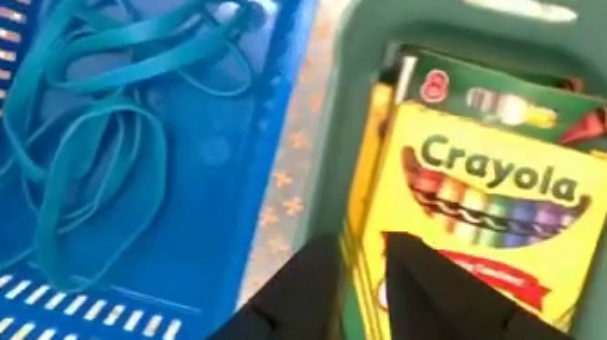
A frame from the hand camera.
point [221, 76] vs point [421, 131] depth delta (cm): 5
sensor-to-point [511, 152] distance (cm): 22
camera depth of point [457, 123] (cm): 21
